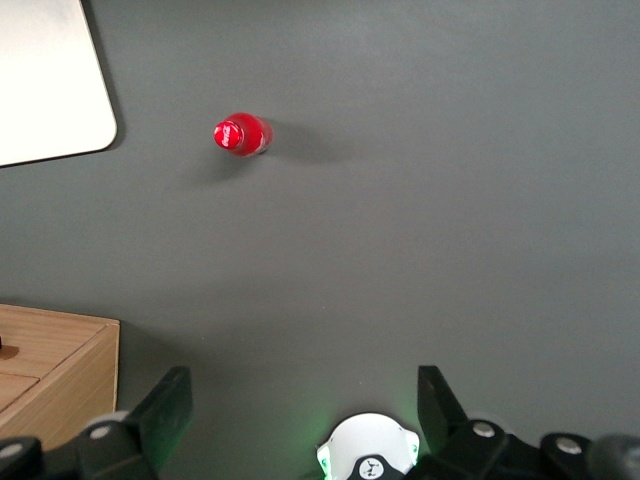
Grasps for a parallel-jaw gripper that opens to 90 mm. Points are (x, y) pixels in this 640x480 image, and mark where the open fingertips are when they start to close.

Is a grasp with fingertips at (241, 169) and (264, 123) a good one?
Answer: No

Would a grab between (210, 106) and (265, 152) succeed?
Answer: Yes

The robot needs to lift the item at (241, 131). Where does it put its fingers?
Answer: [[229, 106], [242, 165]]

